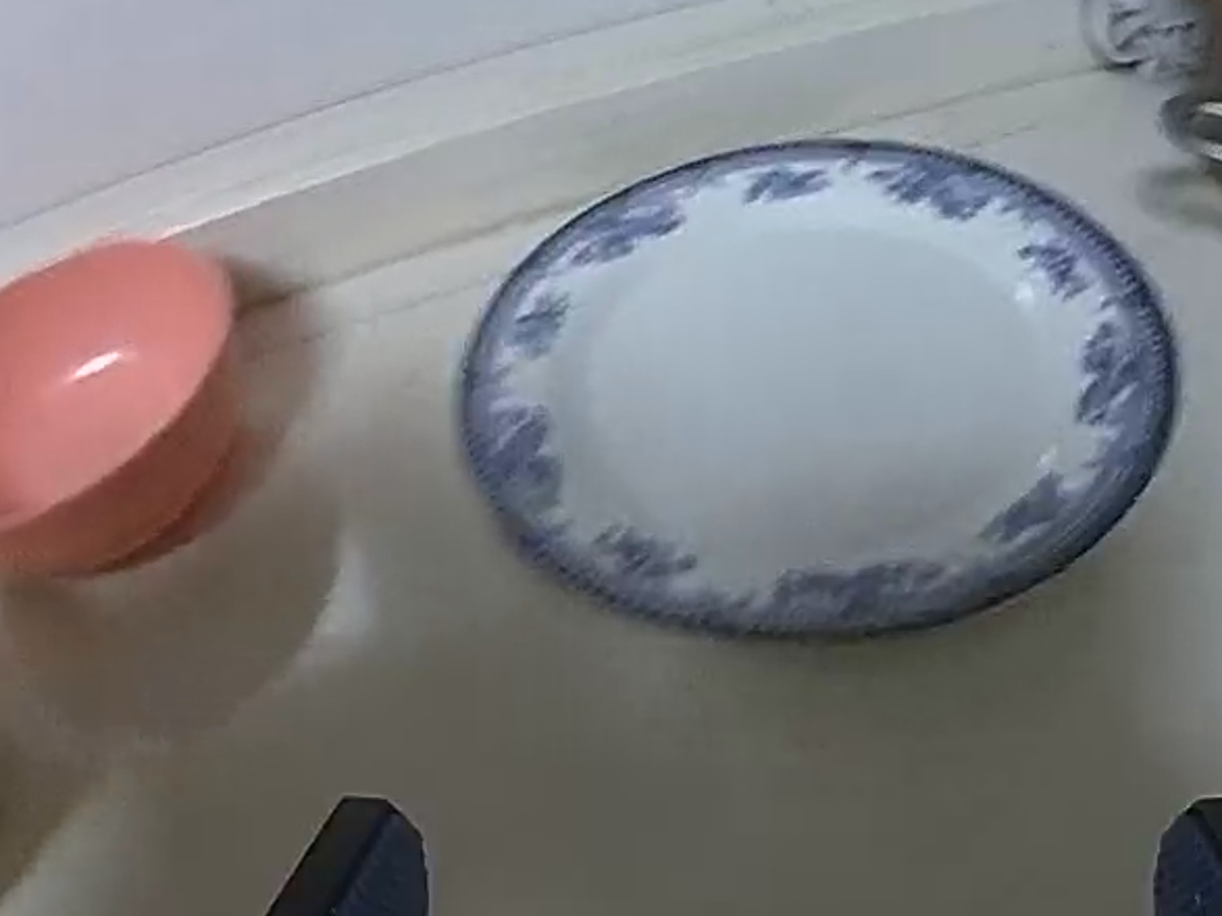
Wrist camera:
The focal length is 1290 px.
**Which is longer in reality, the blue-rimmed plate near [819, 390] or the pink bowl near [69, 411]?
a: the blue-rimmed plate
b: the pink bowl**
a: the blue-rimmed plate

**Which horizontal direction does the pink bowl near [69, 411] take toward the blue-rimmed plate near [819, 390] in this image, right or left?
a: left
b: right**
b: right

